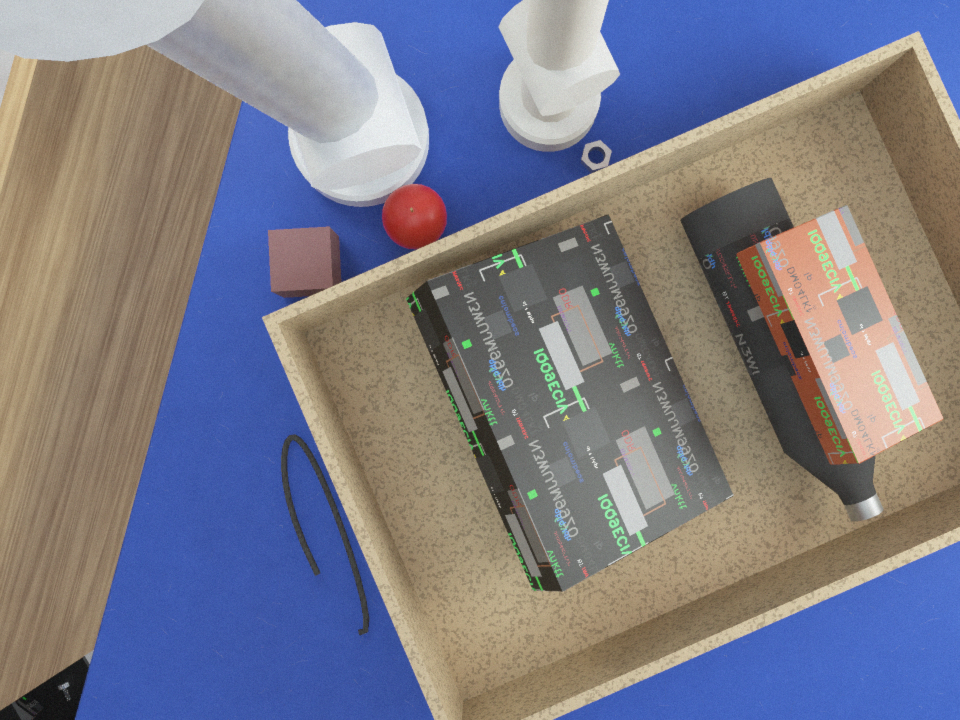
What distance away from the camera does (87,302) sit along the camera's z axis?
1055mm

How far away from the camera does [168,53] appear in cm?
54.4

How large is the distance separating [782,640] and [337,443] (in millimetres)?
457

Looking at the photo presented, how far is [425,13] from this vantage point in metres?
0.94

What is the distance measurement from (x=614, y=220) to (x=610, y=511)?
284mm

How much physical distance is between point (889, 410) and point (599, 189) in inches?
11.94

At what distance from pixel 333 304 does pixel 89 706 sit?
455 mm

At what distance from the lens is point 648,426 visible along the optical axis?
0.85 m

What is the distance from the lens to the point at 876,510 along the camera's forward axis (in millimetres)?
862

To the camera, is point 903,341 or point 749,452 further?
point 749,452

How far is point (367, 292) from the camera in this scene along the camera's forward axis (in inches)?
33.71

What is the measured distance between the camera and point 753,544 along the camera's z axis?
920 mm

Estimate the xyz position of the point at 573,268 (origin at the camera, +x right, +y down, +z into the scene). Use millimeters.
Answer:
(82, -80, 855)

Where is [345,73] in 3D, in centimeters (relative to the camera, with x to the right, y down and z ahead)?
(-9.8, -20.9, 71.3)

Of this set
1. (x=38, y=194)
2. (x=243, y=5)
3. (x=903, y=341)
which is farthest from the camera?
(x=38, y=194)

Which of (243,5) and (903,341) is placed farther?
(903,341)

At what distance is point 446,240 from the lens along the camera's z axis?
815mm
